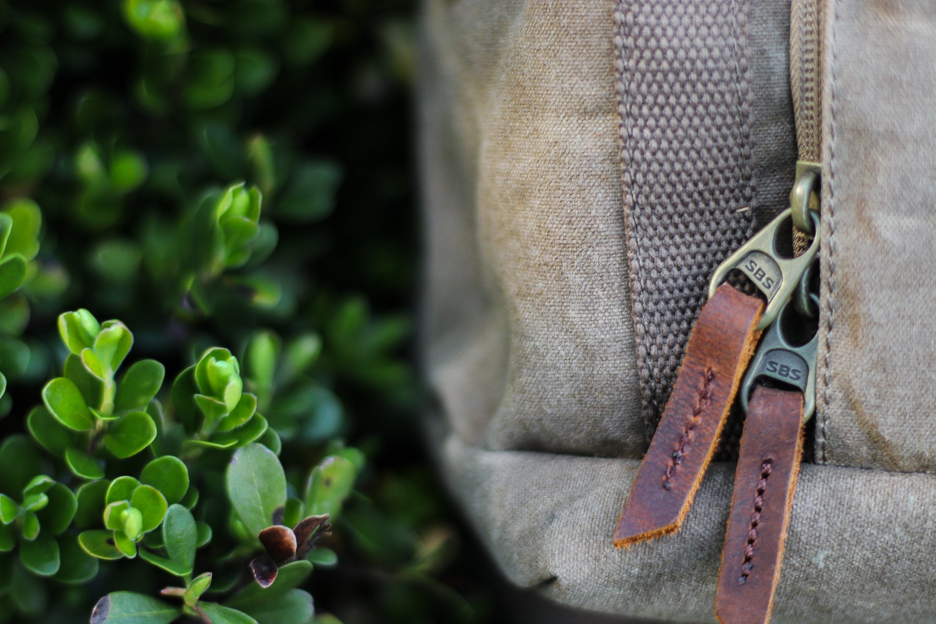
> Please compute the straight-line distance between the small round leaf seen at (181, 536) and the green leaf seen at (256, 485). Answer in a sentence.
The vector from the small round leaf seen at (181, 536) to the green leaf seen at (256, 485) has a length of 1.6 cm.
> Compute the depth of the green leaf seen at (256, 485) in camera coordinates. Answer in a sentence.
The distance from the camera to the green leaf seen at (256, 485) is 18.5 cm.
> Report the depth value at the brass zipper pull seen at (710, 382). Answer in a sentence.
The z-distance from the camera to the brass zipper pull seen at (710, 382) is 18.3 cm.
